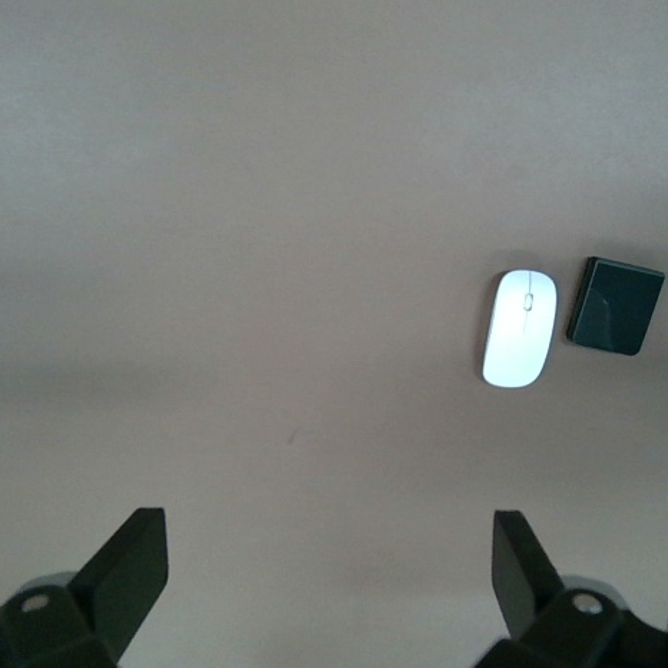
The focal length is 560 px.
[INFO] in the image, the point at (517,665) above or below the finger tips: below
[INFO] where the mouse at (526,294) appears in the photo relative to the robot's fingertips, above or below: above
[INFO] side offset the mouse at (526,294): right by 15.6 cm
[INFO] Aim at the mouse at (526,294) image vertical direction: up
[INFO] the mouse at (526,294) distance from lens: 49.9 cm
